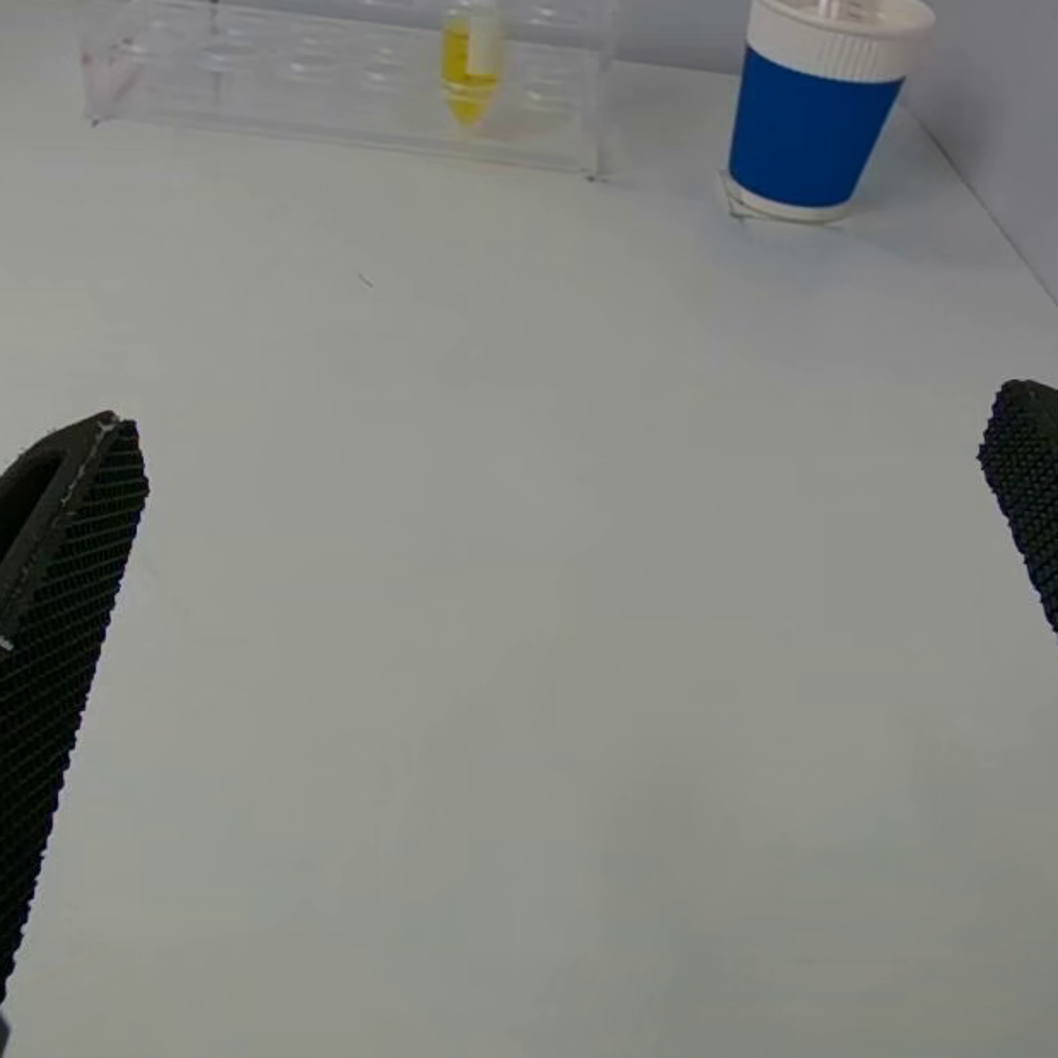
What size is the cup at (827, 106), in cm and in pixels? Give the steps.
Physical size ~ 9.0 cm
Edge pixels: (810, 222), (841, 19)
Size in the image = sqrt((841 - 810)**2 + (222 - 19)**2) = 205 px
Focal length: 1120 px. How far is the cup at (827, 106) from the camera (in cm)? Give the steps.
Depth = focal length * physical size / size in the image = 1120 * 9.0 / 205 = 49.2 cm
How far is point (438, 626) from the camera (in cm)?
29.1
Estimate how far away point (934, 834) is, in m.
0.256
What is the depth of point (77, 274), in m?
0.402
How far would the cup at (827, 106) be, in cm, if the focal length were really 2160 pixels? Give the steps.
Depth = focal length * physical size / size in the image = 2160 * 9.0 / 205 = 94.8 cm
